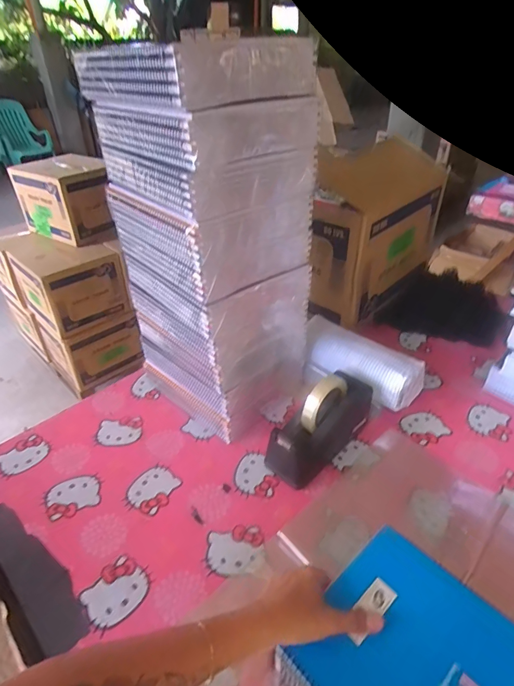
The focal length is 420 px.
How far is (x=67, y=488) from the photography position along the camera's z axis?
679mm

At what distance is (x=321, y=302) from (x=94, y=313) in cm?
137.1

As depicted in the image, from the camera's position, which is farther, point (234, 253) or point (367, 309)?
point (367, 309)

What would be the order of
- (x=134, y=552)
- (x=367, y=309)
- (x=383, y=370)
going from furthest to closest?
(x=367, y=309), (x=383, y=370), (x=134, y=552)

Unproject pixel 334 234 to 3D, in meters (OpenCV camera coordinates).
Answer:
(0.169, -0.236, 0.906)

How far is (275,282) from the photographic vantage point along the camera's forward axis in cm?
65.6

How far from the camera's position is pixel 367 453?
2.414 ft

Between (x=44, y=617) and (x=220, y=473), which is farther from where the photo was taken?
(x=220, y=473)

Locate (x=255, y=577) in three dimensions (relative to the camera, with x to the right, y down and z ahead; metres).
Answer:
(-0.002, 0.316, 0.559)

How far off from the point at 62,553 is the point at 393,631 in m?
0.448

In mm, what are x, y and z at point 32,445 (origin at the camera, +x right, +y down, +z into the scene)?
(-414, 189, 767)

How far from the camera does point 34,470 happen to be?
716mm

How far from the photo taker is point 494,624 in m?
0.468

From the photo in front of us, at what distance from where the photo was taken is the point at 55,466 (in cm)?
71.6

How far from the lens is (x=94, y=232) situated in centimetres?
212.7

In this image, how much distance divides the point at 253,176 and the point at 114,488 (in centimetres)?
52.6

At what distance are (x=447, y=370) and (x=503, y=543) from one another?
0.400 meters

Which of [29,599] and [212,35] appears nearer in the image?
[212,35]

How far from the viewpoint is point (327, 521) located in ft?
2.058

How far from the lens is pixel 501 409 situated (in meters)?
0.808

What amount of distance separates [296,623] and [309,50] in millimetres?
653

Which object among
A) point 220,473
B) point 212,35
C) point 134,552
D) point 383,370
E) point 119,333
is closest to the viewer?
point 212,35

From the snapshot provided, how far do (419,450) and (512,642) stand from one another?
0.312 m
